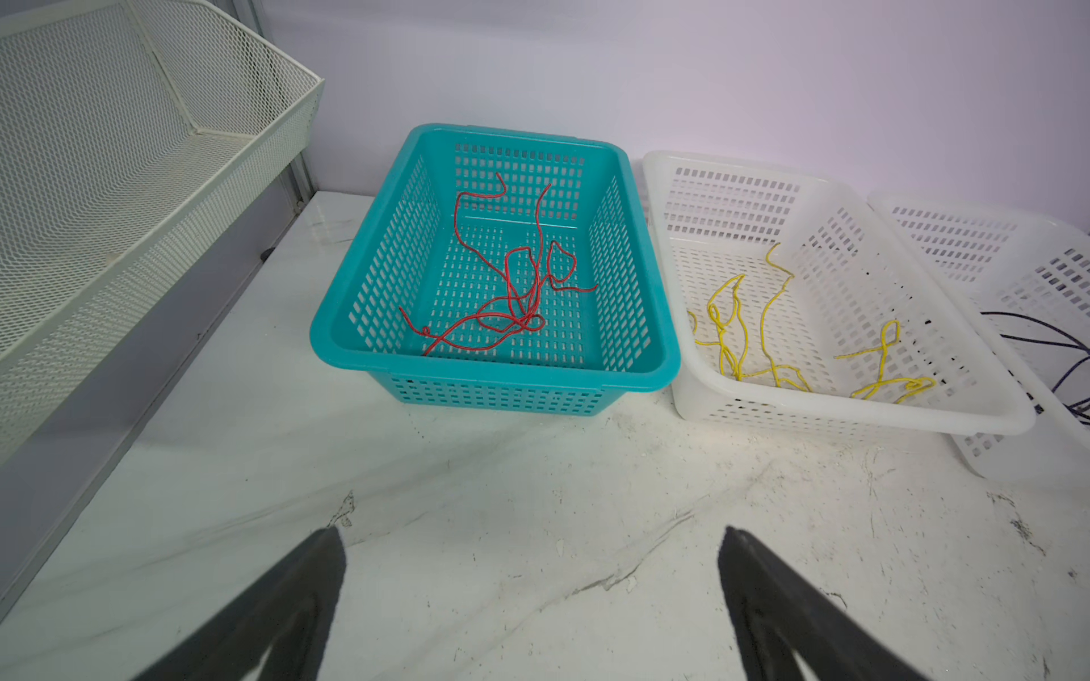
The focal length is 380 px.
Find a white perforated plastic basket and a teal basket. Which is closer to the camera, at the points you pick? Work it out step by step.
White perforated plastic basket: pixel (974, 232), depth ~ 49.9 cm
Teal basket: pixel (603, 350), depth ~ 38.7 cm
Compare the depths: 38.7 < 49.9
Closer: teal basket
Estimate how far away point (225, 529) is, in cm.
27.5
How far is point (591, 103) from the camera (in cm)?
48.2
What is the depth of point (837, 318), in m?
0.44
